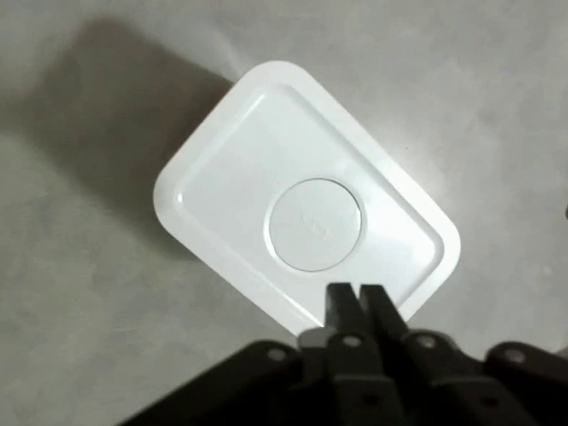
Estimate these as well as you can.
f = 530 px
Hmm, which would you say is smaller in real life, the lid or the round button?
Answer: the round button
Going from the round button @ [314, 224] to the lid @ [237, 192], what are the camera-frame left/right, up/down and forward/back distances? [meters] Roughly is fine.
Answer: 0.04 m left, 0.02 m up, 0.01 m back
